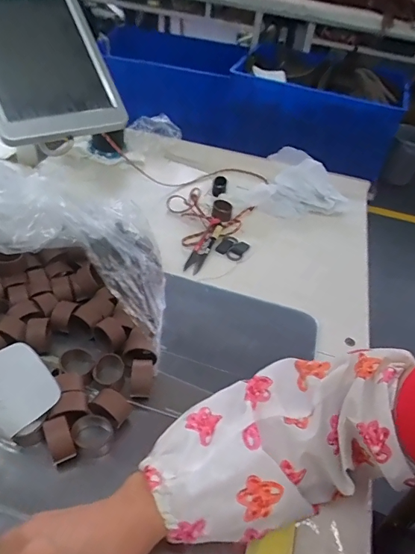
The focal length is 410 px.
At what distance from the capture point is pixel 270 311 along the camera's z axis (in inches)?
19.39

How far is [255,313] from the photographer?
48.7cm

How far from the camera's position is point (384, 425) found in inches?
11.36

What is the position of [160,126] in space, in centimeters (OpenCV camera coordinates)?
(-8.5, -26.9, 74.1)

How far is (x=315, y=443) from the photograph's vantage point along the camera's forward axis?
29.7 cm

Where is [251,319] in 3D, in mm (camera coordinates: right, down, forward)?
(52, 50, 482)

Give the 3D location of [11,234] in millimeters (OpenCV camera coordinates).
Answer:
(-196, -42, 415)

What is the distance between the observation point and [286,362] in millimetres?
367

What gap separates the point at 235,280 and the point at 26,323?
25.7 centimetres

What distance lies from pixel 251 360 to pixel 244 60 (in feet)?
6.631

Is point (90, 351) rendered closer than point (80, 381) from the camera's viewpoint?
No

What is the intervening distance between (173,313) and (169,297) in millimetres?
27

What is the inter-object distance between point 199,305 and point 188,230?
15.4cm

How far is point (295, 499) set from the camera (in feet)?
0.975

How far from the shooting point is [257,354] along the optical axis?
0.447 meters

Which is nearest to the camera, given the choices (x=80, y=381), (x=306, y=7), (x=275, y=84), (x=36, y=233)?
(x=80, y=381)

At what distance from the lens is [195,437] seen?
0.995 ft

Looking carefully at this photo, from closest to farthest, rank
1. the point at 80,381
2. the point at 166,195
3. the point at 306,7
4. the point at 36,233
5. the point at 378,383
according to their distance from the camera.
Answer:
the point at 378,383
the point at 80,381
the point at 36,233
the point at 166,195
the point at 306,7

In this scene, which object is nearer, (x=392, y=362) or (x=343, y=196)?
(x=392, y=362)

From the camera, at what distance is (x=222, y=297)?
0.504m

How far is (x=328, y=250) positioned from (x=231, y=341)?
28.5 cm

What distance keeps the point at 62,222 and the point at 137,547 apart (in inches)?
11.73
